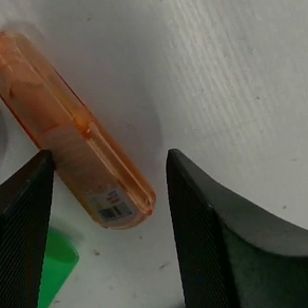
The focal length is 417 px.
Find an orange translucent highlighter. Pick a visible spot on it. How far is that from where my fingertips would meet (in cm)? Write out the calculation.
Where the fingertips would meet: pixel (109, 147), depth ≈ 14.9 cm
Orange translucent highlighter: pixel (64, 143), depth ≈ 14.3 cm
Forward = object depth - fingertip depth = 14.3 - 14.9 = -0.6 cm
Right of the fingertips ≈ -1.5 cm
Down from the fingertips ≈ -0.2 cm
Total distance = √(forward² + right² + down²) = √((-0.6)² + (-1.5)² + (-0.2)²) = 1.6 cm
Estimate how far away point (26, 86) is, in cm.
13.8
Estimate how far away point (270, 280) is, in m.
0.050
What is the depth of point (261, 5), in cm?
14.4
